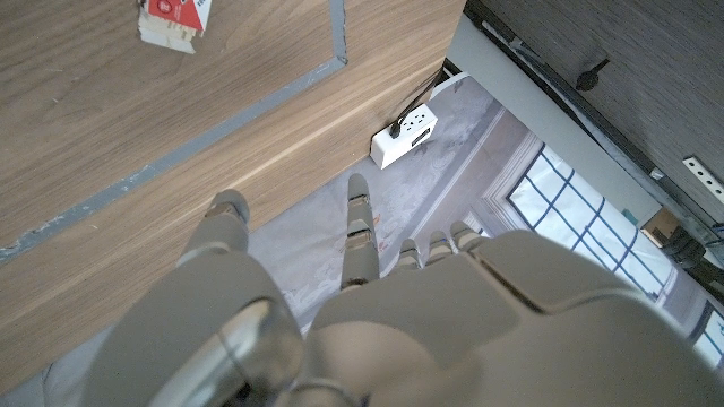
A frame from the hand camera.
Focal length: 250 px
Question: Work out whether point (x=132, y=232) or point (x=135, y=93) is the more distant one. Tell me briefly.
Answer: It's point (x=132, y=232).

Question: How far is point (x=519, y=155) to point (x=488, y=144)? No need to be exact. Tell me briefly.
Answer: Somewhere around 72 mm.

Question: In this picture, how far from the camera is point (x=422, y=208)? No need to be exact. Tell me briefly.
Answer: Maybe 556 mm.

